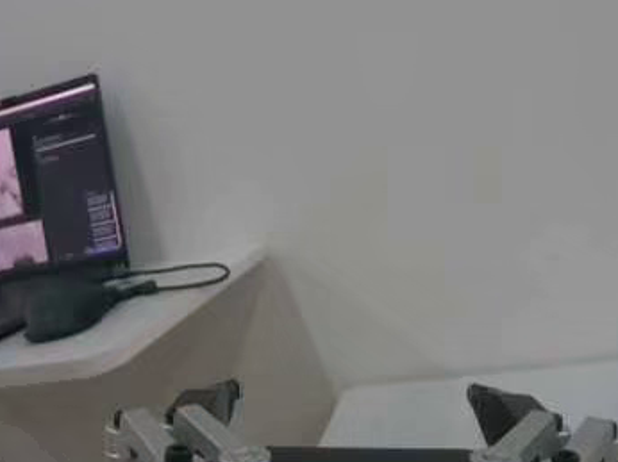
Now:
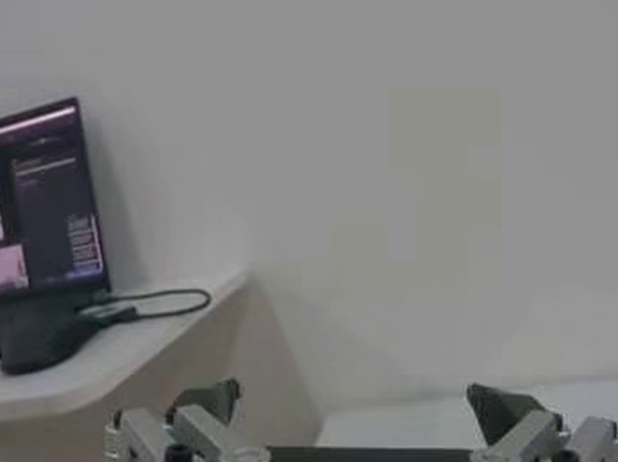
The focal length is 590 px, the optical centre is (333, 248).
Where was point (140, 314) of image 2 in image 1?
[159, 287]
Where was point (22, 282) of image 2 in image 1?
[41, 258]
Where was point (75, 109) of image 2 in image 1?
[95, 86]
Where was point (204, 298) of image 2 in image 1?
[223, 272]
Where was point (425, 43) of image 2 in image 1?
[445, 19]
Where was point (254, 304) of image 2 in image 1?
[270, 278]
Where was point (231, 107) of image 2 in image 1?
[249, 84]
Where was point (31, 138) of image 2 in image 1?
[51, 114]
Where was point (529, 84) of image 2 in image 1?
[550, 60]
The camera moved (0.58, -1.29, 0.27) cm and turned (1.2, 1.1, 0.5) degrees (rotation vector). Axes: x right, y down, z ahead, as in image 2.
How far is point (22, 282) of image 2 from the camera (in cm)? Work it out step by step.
In image 1: (41, 258)
Lens distortion: small
With the camera's turn undone = (41, 258) rotated by (-1.2, -1.1, -0.5) degrees = (27, 273)
Parallax in y = 273 - 282 = -9 px, too small to triangulate
Estimated depth ≈ 79.2 cm
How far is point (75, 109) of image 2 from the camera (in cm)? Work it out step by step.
In image 1: (95, 86)
Lens distortion: small
With the camera's turn undone = (95, 86) rotated by (-1.2, -1.1, -0.5) degrees = (82, 100)
Parallax in y = 100 - 109 = -9 px, too small to triangulate
Estimated depth ≈ 75.1 cm
